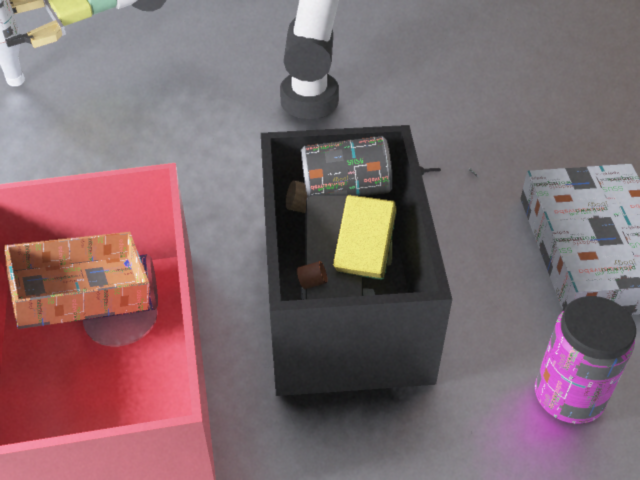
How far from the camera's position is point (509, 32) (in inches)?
61.02

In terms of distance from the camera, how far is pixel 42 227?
1.071 m

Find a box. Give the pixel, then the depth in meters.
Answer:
(588, 231), 1.116 meters

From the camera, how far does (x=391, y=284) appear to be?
1.125m

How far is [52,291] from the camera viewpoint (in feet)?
3.234

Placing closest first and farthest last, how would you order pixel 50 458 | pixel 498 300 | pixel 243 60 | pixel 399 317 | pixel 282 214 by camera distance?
pixel 50 458
pixel 399 317
pixel 498 300
pixel 282 214
pixel 243 60

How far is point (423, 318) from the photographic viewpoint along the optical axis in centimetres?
91.5

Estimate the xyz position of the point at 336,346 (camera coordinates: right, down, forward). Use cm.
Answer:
(1.9, 12.3, 94.1)

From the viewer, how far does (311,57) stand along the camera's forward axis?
1.288m

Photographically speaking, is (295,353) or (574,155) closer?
(295,353)

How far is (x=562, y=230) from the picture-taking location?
111.7 centimetres

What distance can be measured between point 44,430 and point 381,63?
0.867 meters

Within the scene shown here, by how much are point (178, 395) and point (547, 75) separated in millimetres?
881

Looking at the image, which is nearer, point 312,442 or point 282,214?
point 312,442

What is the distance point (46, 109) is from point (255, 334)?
0.606 m

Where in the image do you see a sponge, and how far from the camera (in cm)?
(365,237), 98.0 cm

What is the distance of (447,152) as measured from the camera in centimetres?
131.6

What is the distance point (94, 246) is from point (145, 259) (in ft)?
0.217

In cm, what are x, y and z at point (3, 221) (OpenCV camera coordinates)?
(-40.7, -2.4, 105.1)
